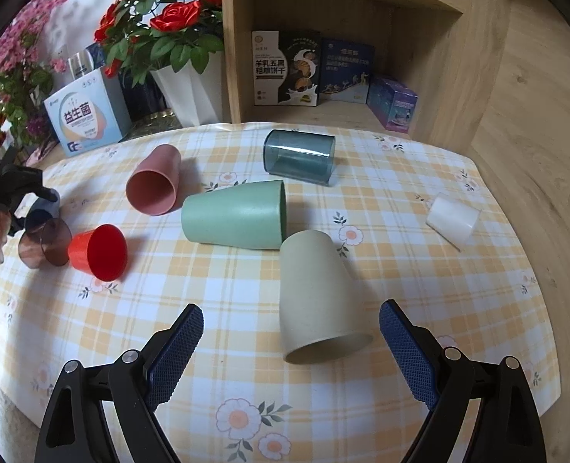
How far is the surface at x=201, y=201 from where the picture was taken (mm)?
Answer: Estimated at 233 mm.
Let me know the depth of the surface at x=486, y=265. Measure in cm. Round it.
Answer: About 25 cm from the camera.
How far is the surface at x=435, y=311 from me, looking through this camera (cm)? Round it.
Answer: 21 cm or so.
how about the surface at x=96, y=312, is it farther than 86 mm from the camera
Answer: Yes
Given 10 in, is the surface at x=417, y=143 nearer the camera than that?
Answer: No
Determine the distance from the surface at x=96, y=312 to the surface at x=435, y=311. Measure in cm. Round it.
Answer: Just about 39 cm.
